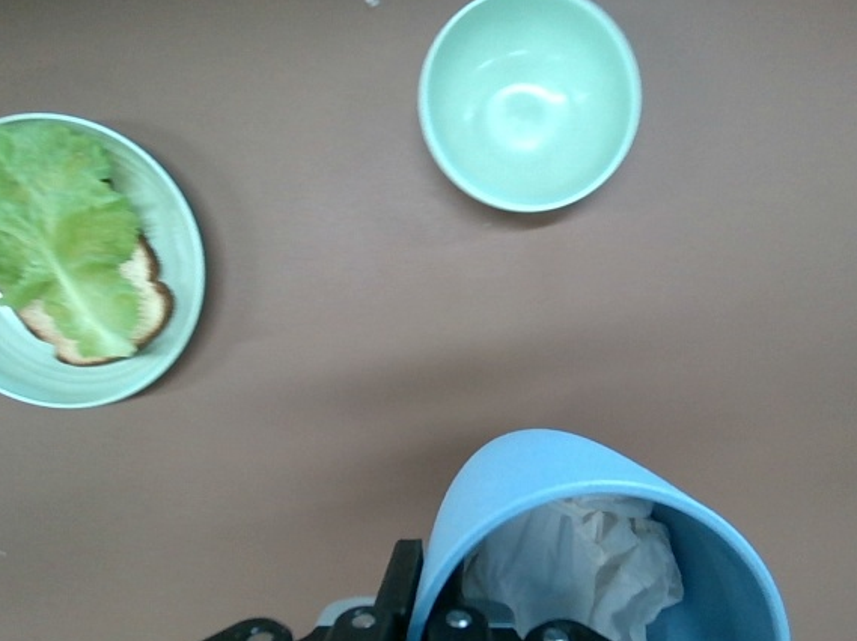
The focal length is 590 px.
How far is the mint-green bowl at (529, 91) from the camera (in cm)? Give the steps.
Real size ≈ 13.8 cm
Edge pixels: (419, 99), (640, 99)
Size in pixels = 640 - 419 = 221 px
Depth = focal length × real size / size in pixels = 590 × 13.8 / 221 = 36.8 cm
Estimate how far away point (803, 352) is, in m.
0.435
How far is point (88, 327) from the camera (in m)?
0.374
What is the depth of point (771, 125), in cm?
41.2
